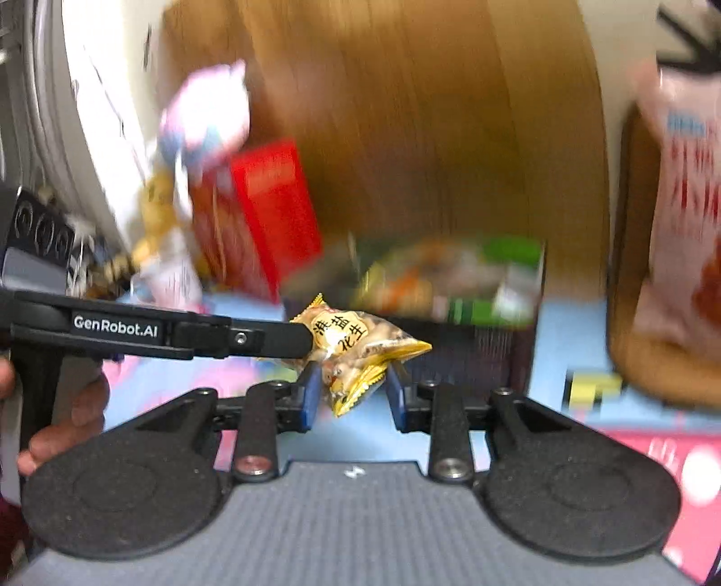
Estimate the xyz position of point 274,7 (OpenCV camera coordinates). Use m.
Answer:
(-0.112, -0.403, 0.346)

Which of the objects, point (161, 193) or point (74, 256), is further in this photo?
point (74, 256)

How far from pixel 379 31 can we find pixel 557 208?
0.923 feet

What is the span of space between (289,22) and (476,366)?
476 mm

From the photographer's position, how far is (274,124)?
0.473 m

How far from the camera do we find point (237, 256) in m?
0.463

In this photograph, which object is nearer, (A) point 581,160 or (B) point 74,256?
(A) point 581,160

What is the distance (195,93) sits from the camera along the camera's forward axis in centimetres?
38.0

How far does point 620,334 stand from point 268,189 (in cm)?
42.5

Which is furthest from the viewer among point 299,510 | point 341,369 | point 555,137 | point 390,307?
point 555,137

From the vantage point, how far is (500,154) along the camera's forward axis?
1.030 feet

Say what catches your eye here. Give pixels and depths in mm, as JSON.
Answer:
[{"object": "plush toy", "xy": [207, 117], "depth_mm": 380}, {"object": "tin box", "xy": [473, 352], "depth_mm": 217}]

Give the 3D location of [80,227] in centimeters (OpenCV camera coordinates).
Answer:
(-75.8, -17.1, 69.7)

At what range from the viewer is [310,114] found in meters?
0.425

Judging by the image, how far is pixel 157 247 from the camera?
538mm

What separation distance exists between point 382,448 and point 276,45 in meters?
0.514

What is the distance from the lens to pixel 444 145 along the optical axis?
1.129 feet

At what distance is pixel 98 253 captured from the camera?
27.89 inches
